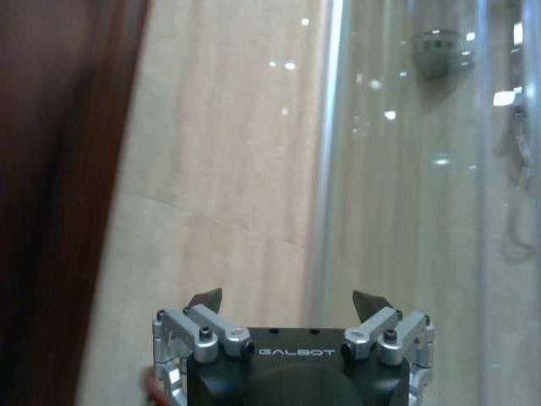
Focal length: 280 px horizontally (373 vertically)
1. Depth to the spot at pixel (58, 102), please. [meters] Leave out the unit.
0.498
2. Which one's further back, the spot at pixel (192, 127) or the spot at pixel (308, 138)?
spot at pixel (308, 138)
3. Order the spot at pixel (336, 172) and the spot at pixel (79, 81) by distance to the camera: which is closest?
spot at pixel (79, 81)
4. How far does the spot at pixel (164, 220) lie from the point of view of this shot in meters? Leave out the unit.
0.555
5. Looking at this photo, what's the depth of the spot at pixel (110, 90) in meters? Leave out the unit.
0.553
